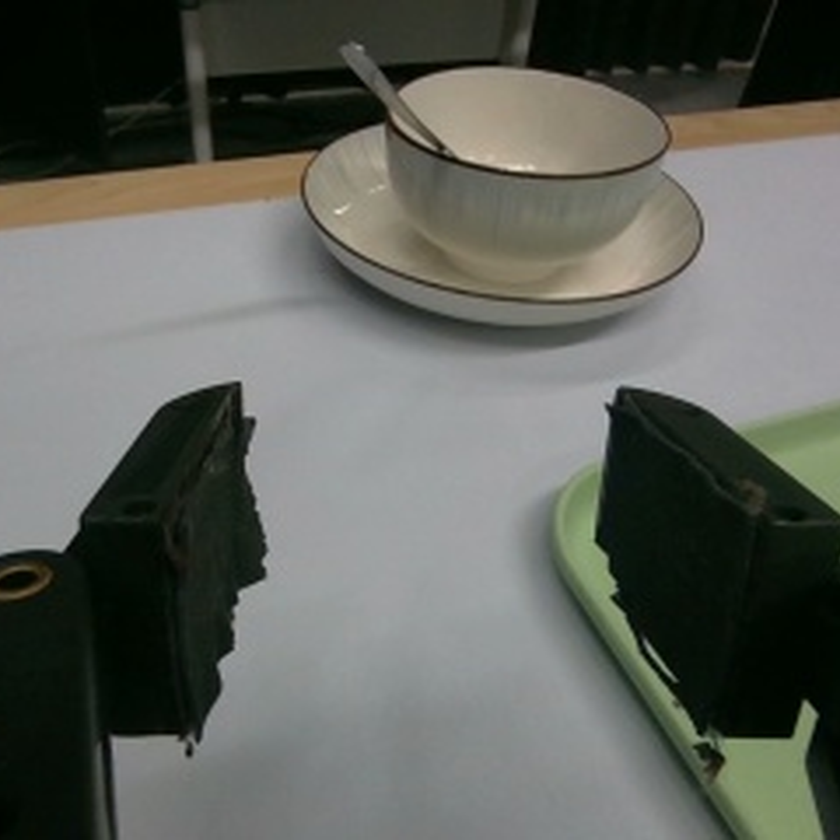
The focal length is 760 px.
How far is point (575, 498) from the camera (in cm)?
23.6
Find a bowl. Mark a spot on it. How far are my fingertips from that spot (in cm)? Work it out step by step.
Where the fingertips would meet: pixel (422, 471), depth ≈ 11.4 cm
Bowl: pixel (523, 201), depth ≈ 27.6 cm
Ahead = object depth - fingertip depth = 27.6 - 11.4 = 16.2 cm
Right of the fingertips ≈ 5.1 cm
Down from the fingertips ≈ -8.7 cm
Straight-line distance = √(ahead² + right² + down²) = √(16.2² + 5.1² + (-8.7)²) = 19.1 cm
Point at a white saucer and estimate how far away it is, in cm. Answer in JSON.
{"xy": [638, 257], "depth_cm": 34.1}
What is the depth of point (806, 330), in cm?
33.3
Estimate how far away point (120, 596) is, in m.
0.074
